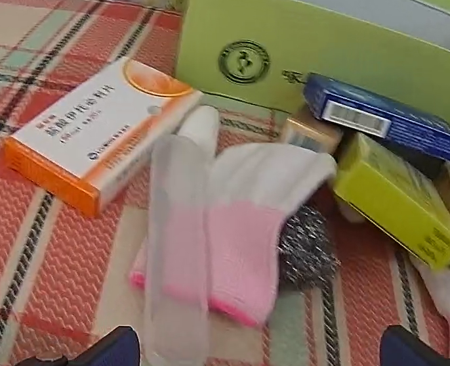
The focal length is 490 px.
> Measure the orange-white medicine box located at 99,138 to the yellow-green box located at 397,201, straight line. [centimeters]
16.0 centimetres.
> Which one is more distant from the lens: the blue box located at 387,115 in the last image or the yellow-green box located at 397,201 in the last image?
The blue box.
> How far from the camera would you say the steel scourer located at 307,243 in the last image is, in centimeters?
21.3 centimetres.
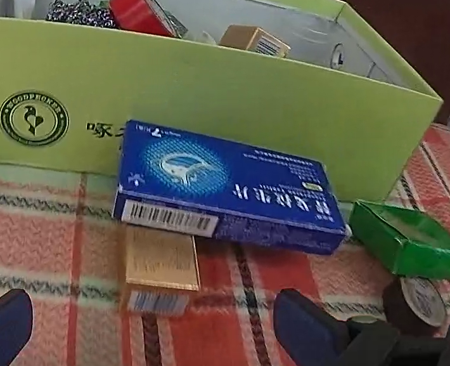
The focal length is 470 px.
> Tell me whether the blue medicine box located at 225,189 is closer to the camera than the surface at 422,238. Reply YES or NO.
YES.
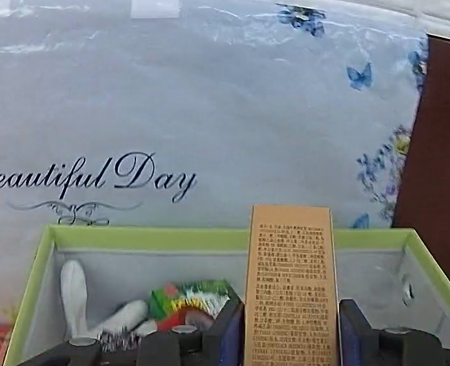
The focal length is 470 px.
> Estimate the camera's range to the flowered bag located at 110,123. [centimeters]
29.0 centimetres.
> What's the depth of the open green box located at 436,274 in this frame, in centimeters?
30.0 centimetres.
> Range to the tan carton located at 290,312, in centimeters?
13.6 centimetres.
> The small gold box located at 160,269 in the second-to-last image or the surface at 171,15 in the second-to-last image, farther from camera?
The surface at 171,15 in the second-to-last image.
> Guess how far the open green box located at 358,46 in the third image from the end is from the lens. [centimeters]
30.7 centimetres.
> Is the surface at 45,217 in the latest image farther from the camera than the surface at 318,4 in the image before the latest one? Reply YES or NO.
NO.
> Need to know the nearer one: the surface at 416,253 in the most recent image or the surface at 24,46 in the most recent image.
The surface at 24,46 in the most recent image.
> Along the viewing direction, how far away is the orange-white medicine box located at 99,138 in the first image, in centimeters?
26.3 centimetres.
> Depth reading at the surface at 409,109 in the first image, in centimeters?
31.4 centimetres.
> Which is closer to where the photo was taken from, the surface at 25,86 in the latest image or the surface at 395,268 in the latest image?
The surface at 25,86 in the latest image.
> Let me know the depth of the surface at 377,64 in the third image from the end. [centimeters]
31.5 centimetres.
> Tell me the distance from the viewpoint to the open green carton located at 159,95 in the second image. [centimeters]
22.5 centimetres.
